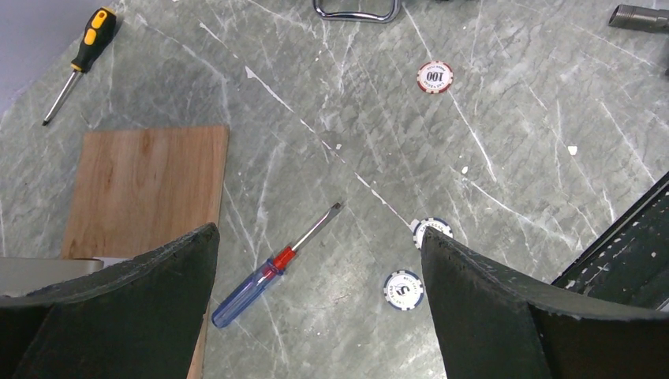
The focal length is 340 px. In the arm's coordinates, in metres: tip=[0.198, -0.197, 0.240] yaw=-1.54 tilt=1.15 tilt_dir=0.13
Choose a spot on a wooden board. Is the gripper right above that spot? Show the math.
Wooden board: pixel (149, 171)
Going straight down, the gripper lands at: (372, 260)
Offset right in the image ≈ -0.285 m
Offset up in the image ≈ 0.112 m
Image right, in the arm's axes = (cos(yaw), sin(yaw)) = (cos(-1.54), sin(-1.54)) = (0.031, -1.000)
Image up, in the arm's axes = (-sin(yaw), cos(yaw)) = (1.000, 0.031)
Move = offset right · image right + offset up · image up = -0.285 · (0.031, -1.000) + 0.112 · (1.000, 0.031) = (0.103, 0.288) m
Target = tip + move = (0.198, -0.197) + (0.103, 0.288) = (0.301, 0.091) m
Distance to move = √(0.103² + 0.288²) = 0.306 m
Lined up (within 0.02 m)? 0.306 ≥ 0.02, so no
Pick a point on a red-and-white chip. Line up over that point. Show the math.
Red-and-white chip: pixel (435, 73)
Going straight down, the gripper lands at: (372, 260)
Offset right in the image ≈ 0.079 m
Offset up in the image ≈ 0.211 m
Image right, in the arm's axes = (cos(yaw), sin(yaw)) = (cos(-1.54), sin(-1.54)) = (0.031, -1.000)
Image up, in the arm's axes = (-sin(yaw), cos(yaw)) = (1.000, 0.031)
Move = offset right · image right + offset up · image up = 0.079 · (0.031, -1.000) + 0.211 · (1.000, 0.031) = (0.213, -0.072) m
Target = tip + move = (0.198, -0.197) + (0.213, -0.072) = (0.411, -0.269) m
Distance to move = √(0.213² + (-0.072)²) = 0.225 m
Lined up before the move (within 0.02 m)? 0.225 ≥ 0.02, so no
